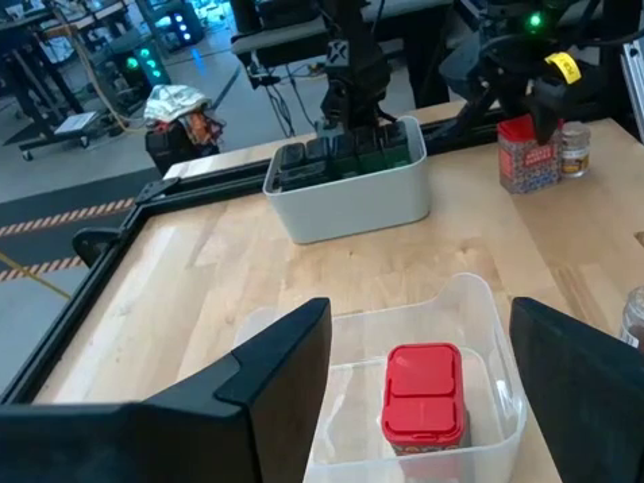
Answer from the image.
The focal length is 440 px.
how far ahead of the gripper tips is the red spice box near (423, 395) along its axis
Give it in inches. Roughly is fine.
Along the tool axis, the red spice box near (423, 395) sits beyond the tool tip by 5 in.
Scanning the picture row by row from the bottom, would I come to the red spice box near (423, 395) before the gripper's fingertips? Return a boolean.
True.
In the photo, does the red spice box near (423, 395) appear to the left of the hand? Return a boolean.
False
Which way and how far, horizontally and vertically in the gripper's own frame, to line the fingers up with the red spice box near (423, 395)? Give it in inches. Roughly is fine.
The in-plane displacement from the gripper axis to the red spice box near (423, 395) amounts to 1 in right and 5 in down.
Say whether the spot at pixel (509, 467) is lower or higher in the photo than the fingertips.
The spot at pixel (509, 467) is lower in the photo.
